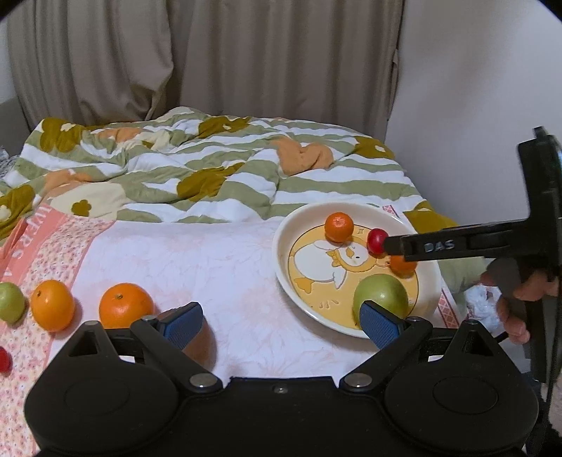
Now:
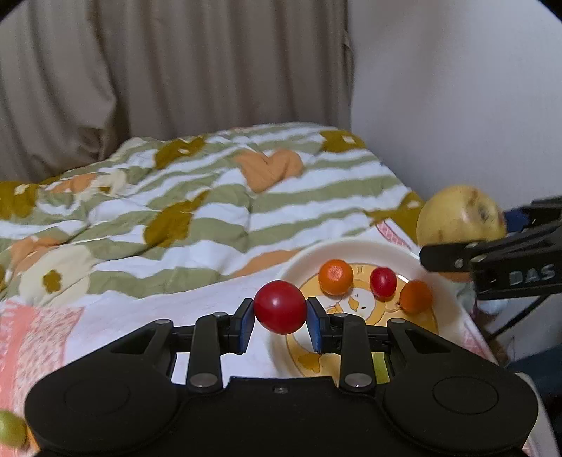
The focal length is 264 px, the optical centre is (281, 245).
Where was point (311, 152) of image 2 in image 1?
[343, 151]
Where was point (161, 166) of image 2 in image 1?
[203, 136]
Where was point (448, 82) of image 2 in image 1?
[479, 110]
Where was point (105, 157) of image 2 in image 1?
[151, 118]
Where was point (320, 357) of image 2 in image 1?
[312, 283]
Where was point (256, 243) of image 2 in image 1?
[276, 214]
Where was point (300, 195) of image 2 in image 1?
[325, 185]
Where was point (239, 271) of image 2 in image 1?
hidden
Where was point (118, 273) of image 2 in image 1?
[146, 214]
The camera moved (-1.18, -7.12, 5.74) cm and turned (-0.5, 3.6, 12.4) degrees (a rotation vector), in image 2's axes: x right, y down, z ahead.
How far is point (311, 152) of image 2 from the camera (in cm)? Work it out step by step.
In image 1: (343, 151)
Lens distortion: too large to triangulate
Estimated depth ≈ 87.1 cm
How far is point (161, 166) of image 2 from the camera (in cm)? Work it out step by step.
In image 1: (203, 136)
Lens distortion: too large to triangulate
Estimated depth ≈ 88.0 cm
